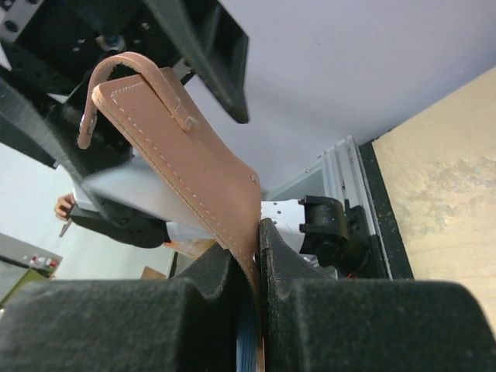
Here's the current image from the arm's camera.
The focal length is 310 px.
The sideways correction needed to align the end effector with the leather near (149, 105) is 3.4 centimetres left.
